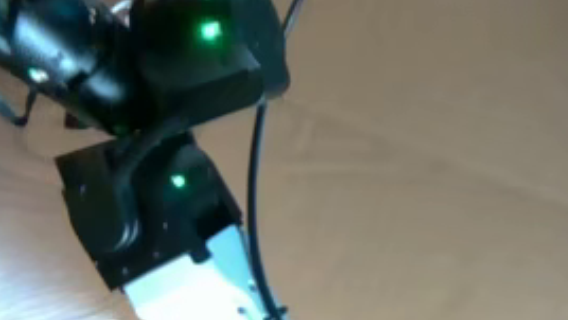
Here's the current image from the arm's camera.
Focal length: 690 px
farther from lens, point (399,79) or point (123,143) - point (399,79)
less depth (point (128,225) vs point (405,147)) - point (128,225)
point (128,225)–point (399,79) distance - 0.692 metres
camera-to-point (484,206) distance - 0.955 metres
point (458,238) z distance from camera - 0.965 metres
point (439,87) distance to camera - 0.981 metres
point (458,238) to point (484,206) straight line - 0.059 metres
